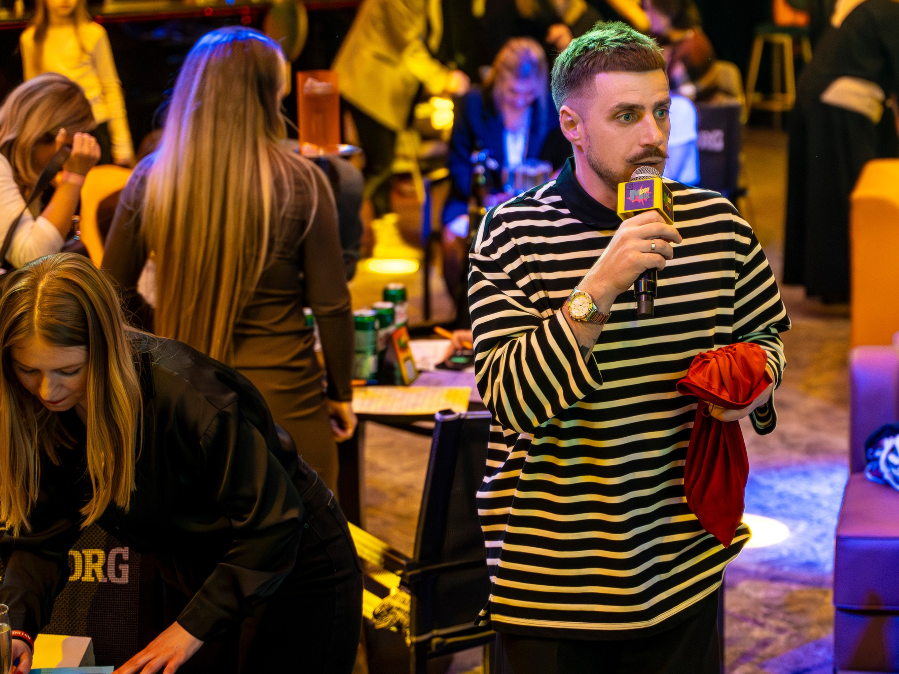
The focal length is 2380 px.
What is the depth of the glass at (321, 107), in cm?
670.0
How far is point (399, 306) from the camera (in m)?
6.467
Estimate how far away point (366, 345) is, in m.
6.167
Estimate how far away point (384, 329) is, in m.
6.417
